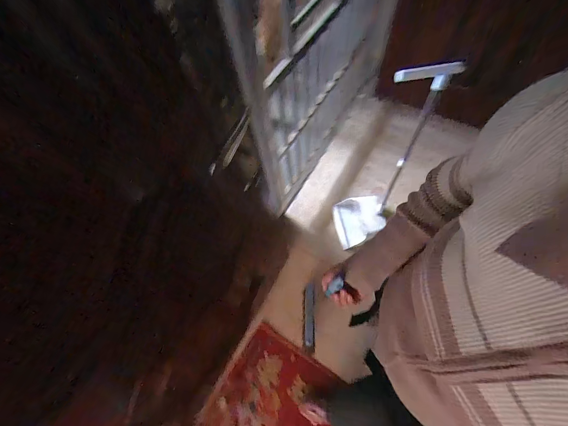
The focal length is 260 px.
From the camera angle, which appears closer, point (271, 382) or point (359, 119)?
point (271, 382)

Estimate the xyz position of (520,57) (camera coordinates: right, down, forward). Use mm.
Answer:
(696, -457, 767)

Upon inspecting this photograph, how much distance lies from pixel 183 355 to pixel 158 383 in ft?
0.396

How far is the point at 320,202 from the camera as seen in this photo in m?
1.672

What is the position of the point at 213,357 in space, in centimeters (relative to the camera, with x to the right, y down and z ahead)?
(-28.9, 59.8, 109.2)

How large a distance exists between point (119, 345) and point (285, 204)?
1.024 meters

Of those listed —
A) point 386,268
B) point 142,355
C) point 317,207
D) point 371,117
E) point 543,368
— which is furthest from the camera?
point 317,207

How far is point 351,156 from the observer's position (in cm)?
157.6

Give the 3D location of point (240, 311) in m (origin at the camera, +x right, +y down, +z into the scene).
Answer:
(-0.189, 0.429, 1.149)

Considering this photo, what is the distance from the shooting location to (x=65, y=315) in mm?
881

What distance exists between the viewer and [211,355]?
1092 mm

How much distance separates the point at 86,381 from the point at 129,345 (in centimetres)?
15.3

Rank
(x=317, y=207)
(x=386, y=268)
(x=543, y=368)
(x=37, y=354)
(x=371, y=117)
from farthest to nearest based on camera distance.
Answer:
1. (x=317, y=207)
2. (x=371, y=117)
3. (x=37, y=354)
4. (x=386, y=268)
5. (x=543, y=368)

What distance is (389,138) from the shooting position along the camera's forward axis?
158.6 centimetres

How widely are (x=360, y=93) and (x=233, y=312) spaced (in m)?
1.311

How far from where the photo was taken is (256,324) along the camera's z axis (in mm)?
1152

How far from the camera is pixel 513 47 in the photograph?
718 millimetres

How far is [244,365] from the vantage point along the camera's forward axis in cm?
109.9

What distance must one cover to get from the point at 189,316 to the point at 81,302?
0.376 m

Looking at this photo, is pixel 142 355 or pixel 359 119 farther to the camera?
pixel 359 119

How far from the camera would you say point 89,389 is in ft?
2.948

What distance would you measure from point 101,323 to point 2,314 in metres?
0.267

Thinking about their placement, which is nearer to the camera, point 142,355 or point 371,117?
point 142,355
